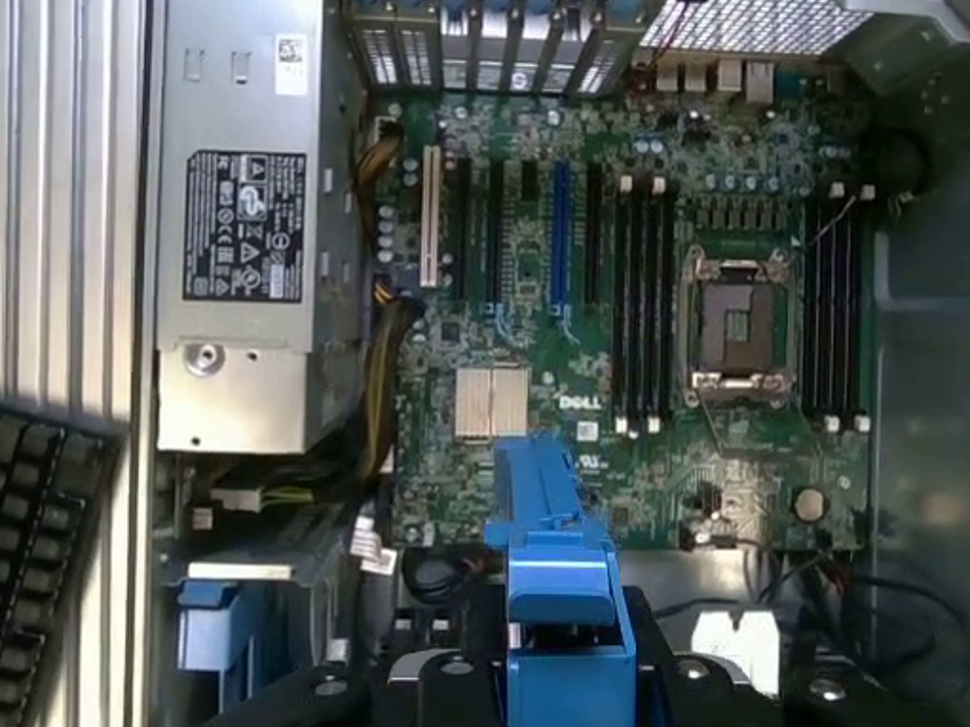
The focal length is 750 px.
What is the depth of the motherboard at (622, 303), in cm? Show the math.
Actual size: about 28.6 cm
Edge pixels: (621, 544), (624, 98)
Apparent size = sqrt((624 - 621)^2 + (544 - 98)^2) = 446 px
Depth = focal length * actual size / apparent size = 750 * 28.6 / 446 = 48.1 cm
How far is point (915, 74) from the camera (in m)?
0.407
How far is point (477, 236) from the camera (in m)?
0.471
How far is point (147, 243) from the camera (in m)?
0.313
